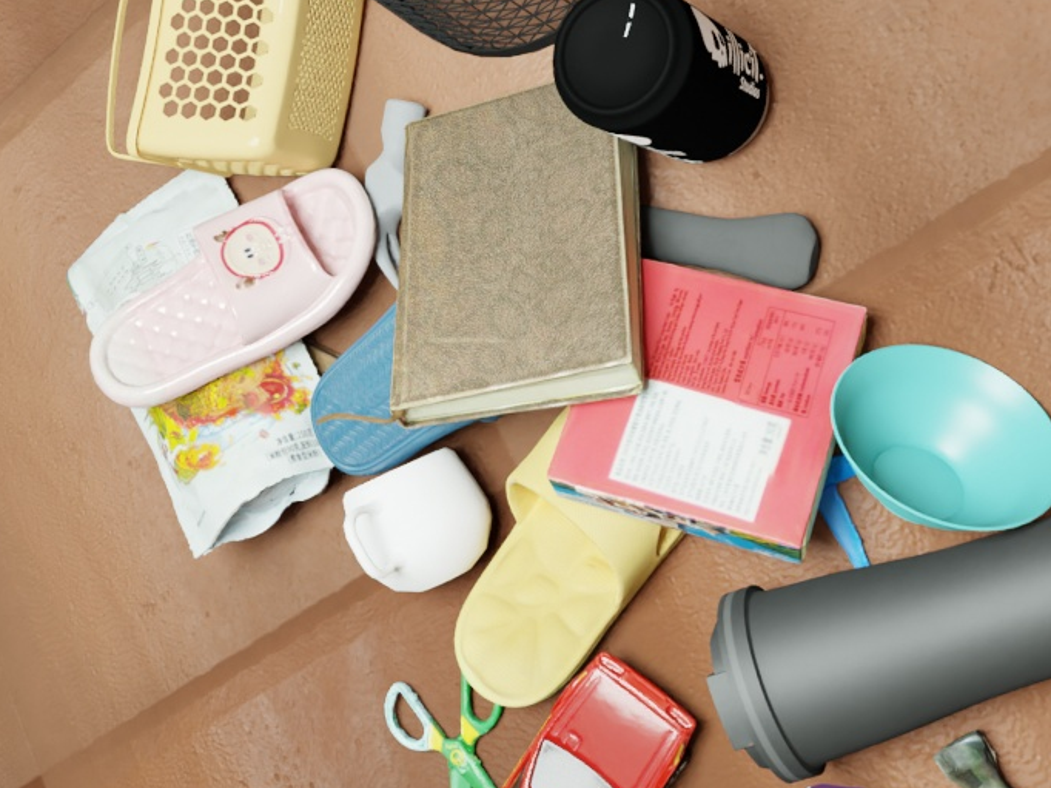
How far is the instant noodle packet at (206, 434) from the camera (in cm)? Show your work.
Edges: (135, 204), (280, 518)
Physical size across the line of sight ≈ 24.2 cm
Apparent size = √((280 − 135)² + (518 − 204)²) = 346 px
Focal length ≈ 1410 px
Distance from the camera = focal length × physical size / apparent size = 1410 × 24.2 / 346 = 98.6 cm
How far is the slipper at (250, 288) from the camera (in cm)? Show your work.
Edges: (89, 358), (375, 223)
Physical size across the line of sight ≈ 21.1 cm
Apparent size = √((375 − 89)² + (358 − 223)²) = 316 px
Distance from the camera = focal length × physical size / apparent size = 1410 × 21.1 / 316 = 94.1 cm
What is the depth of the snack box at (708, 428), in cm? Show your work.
Edges: (565, 412), (823, 482)
Physical size across the line of sight ≈ 14.9 cm
Apparent size = √((823 − 565)² + (482 − 412)²) = 267 px
Distance from the camera = focal length × physical size / apparent size = 1410 × 14.9 / 267 = 78.7 cm
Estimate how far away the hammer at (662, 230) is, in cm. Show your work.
Edges: (368, 164), (797, 287)
Physical size across the line of sight ≈ 27.9 cm
Apparent size = √((797 − 368)² + (287 − 164)²) = 446 px
Distance from the camera = focal length × physical size / apparent size = 1410 × 27.9 / 446 = 88.2 cm
